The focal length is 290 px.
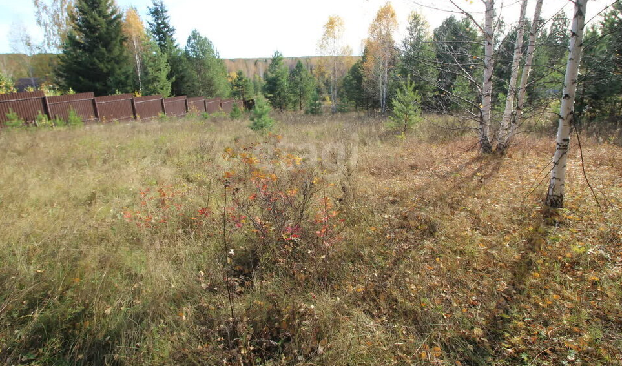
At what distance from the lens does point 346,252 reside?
3.68 meters

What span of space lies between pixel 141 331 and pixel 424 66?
18476mm

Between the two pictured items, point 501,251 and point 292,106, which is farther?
point 292,106

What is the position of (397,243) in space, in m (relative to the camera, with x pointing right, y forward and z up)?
(1.12, 3.83, -0.78)

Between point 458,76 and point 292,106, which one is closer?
point 458,76

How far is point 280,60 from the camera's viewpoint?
118 feet

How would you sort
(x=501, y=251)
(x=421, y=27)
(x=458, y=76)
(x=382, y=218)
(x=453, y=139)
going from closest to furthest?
(x=501, y=251), (x=382, y=218), (x=453, y=139), (x=458, y=76), (x=421, y=27)

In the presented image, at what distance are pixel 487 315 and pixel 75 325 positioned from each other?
12.0 feet

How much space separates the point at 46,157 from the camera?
6.66 meters

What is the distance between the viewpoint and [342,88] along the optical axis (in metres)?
30.0

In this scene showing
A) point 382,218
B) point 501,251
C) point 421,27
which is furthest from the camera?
point 421,27

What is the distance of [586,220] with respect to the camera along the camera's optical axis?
3.83 metres

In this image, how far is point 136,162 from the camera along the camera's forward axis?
23.7 feet

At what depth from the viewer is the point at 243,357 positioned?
2.29 metres

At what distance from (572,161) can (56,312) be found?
9189 mm

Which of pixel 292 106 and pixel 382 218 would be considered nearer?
pixel 382 218

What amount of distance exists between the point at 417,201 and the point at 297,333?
339 centimetres

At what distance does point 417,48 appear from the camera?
7.14 m

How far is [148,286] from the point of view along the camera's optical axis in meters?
3.04

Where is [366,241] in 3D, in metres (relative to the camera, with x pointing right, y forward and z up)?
(0.73, 3.88, -0.77)

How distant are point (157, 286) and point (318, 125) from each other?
13637mm

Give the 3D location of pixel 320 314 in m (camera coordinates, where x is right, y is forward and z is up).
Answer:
(0.08, 2.64, -1.18)

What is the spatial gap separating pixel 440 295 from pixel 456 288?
23 centimetres
